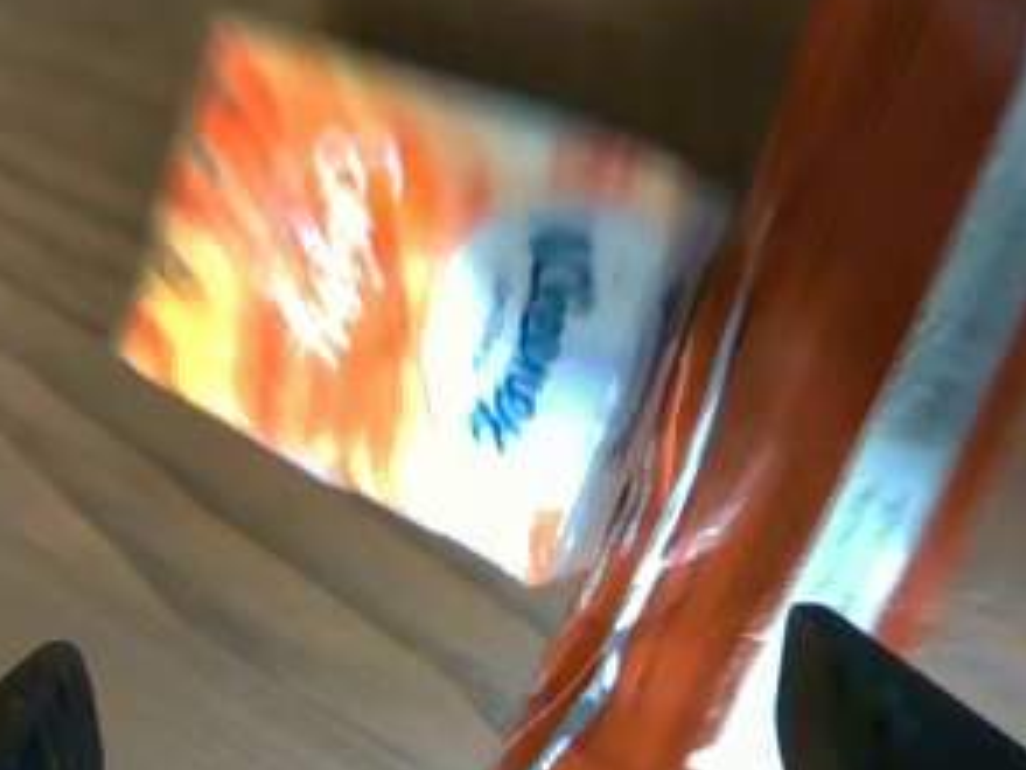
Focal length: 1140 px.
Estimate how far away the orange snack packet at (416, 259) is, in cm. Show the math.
Actual size ≈ 5.7 cm
Edge pixels: (329, 479), (483, 92)
Apparent size = √((483 - 329)² + (479 - 92)²) = 417 px
Depth = focal length × actual size / apparent size = 1140 × 5.7 / 417 = 15.6 cm
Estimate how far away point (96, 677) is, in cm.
21.4
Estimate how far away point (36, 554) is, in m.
0.223
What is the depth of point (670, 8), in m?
0.165
